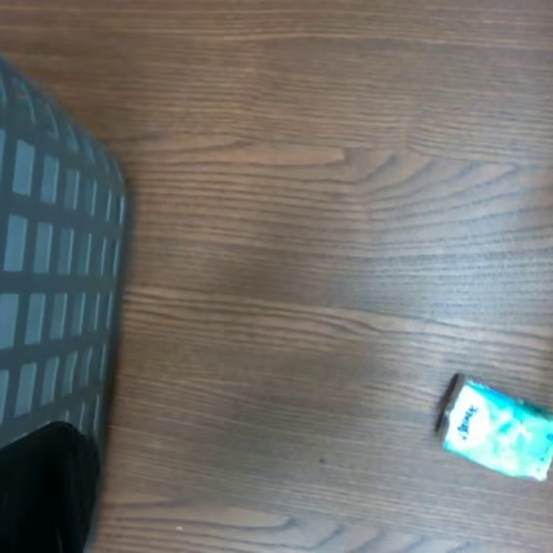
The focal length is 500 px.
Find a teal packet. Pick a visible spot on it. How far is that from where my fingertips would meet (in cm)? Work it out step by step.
Where the fingertips would meet: pixel (319, 454), depth: about 9.5 cm
Teal packet: pixel (498, 430), depth: about 34.3 cm
Ahead = object depth - fingertip depth = 34.3 - 9.5 = 24.8 cm
Right of the fingertips: about 12.1 cm
Down from the fingertips: about 7.2 cm
Total distance = sqrt(ahead^2 + right^2 + down^2) = sqrt(24.8^2 + 12.1^2 + 7.2^2) = 28.5 cm
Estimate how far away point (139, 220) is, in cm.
39.8
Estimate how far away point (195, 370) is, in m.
0.390
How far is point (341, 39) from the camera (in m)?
0.389
